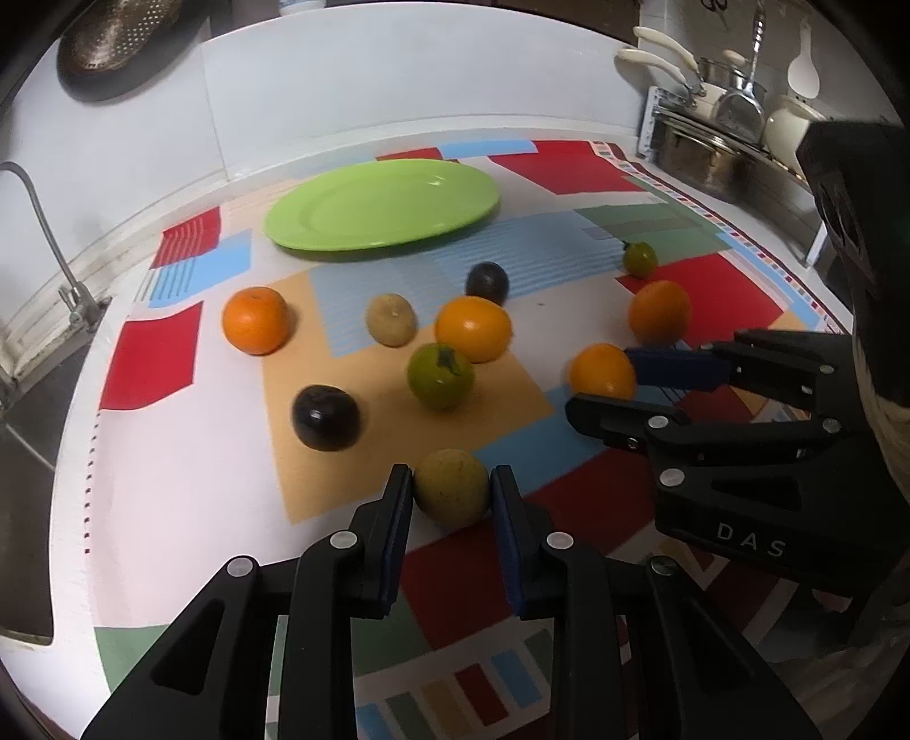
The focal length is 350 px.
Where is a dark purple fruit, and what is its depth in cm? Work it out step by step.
Pixel: (323, 412)
Opposite edges: (325, 385), (325, 451)
Size in pixels = 451 - 385 = 66 px
True size ~ 2.7 cm
Depth = focal length * true size / size in pixels = 350 * 2.7 / 66 = 14.3 cm
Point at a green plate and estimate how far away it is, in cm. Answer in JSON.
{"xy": [393, 201], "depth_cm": 29.5}
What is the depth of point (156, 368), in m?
0.174
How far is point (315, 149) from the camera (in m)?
0.340
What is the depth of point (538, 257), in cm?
23.8
